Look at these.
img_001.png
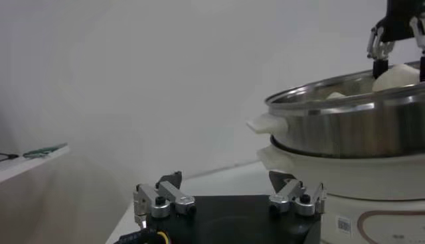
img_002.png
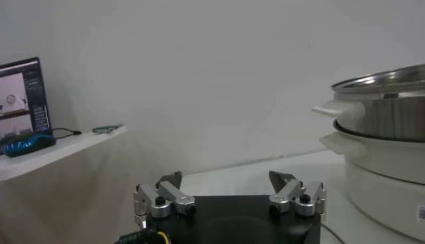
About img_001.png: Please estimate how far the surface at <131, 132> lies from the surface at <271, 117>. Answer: ~19.0 in
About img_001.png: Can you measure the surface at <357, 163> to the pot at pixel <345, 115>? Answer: About 2.1 in, straight-line.
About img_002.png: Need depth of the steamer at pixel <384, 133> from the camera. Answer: Looks like 10.9 in.
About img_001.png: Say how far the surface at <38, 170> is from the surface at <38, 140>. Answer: Estimated: 3.8 in.
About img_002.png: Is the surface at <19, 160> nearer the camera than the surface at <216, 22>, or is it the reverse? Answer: The surface at <19, 160>.
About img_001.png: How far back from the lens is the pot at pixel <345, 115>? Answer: 9.3 in or so.
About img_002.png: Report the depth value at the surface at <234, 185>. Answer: About 22.2 in from the camera.
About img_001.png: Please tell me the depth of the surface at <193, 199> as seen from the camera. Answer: It's roughly 6.3 in from the lens.
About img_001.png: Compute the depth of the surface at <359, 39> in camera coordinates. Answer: It's roughly 25.1 in from the lens.
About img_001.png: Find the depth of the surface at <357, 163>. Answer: It's about 9.4 in away.
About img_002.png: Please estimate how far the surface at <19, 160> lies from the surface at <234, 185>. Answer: Approximately 17.3 in.
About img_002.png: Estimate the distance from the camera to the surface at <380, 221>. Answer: Estimated at 12.6 in.
